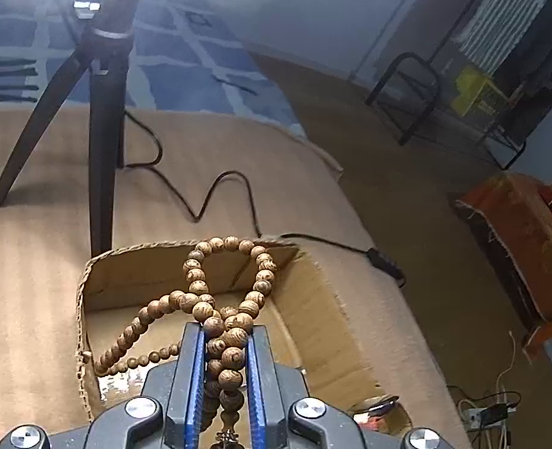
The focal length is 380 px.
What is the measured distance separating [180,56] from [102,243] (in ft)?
1.480

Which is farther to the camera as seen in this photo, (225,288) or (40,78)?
(40,78)

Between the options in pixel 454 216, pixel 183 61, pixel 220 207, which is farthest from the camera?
pixel 454 216

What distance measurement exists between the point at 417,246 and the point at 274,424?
1241 millimetres

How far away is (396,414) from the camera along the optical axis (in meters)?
0.226

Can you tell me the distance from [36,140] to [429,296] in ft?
3.611

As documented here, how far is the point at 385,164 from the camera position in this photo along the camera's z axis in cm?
149.8

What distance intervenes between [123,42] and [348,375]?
0.265 meters

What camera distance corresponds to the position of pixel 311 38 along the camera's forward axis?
1.718m

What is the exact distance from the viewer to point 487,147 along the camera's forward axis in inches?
109.16

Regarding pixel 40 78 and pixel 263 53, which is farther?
pixel 263 53

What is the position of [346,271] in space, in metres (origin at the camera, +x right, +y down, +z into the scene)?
(0.076, 0.050, 0.397)

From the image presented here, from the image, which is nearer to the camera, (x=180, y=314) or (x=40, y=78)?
(x=180, y=314)

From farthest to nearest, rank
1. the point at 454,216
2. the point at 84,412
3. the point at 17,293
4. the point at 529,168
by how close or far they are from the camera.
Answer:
1. the point at 529,168
2. the point at 454,216
3. the point at 17,293
4. the point at 84,412

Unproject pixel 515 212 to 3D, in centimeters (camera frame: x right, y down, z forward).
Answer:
(99.3, -6.1, 131.5)

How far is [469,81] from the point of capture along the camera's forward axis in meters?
1.764

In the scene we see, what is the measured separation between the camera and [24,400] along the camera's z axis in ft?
0.568

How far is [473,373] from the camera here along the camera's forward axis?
94.6 cm

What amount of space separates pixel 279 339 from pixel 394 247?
932mm

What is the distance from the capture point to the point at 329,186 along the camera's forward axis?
49.7 centimetres

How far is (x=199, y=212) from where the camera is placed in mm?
347

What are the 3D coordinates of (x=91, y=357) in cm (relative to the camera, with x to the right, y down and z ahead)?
(-9.3, 6.8, 16.7)

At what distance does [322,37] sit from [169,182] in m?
1.692
